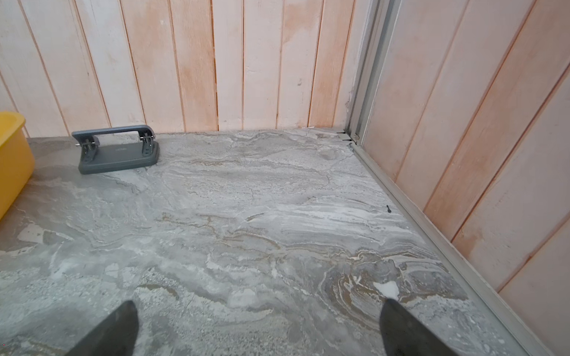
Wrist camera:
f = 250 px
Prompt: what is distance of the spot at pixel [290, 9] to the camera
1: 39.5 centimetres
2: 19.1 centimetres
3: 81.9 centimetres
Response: 1

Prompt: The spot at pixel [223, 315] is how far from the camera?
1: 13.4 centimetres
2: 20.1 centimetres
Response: 2

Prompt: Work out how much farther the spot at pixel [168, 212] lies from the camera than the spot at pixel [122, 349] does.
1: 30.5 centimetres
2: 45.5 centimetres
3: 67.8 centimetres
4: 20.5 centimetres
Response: 4

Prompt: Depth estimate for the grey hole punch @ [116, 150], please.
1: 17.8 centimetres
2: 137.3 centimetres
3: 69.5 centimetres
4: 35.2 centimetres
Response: 4

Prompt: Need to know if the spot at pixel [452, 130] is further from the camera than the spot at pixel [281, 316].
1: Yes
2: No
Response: 1

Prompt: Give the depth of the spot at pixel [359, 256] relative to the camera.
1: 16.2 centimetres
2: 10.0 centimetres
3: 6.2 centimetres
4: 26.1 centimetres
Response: 4

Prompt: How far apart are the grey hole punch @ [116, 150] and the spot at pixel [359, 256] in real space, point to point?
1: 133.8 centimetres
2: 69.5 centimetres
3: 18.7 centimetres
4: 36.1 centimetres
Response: 4

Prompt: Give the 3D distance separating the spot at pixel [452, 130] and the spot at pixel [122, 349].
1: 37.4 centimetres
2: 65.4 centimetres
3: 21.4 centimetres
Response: 1

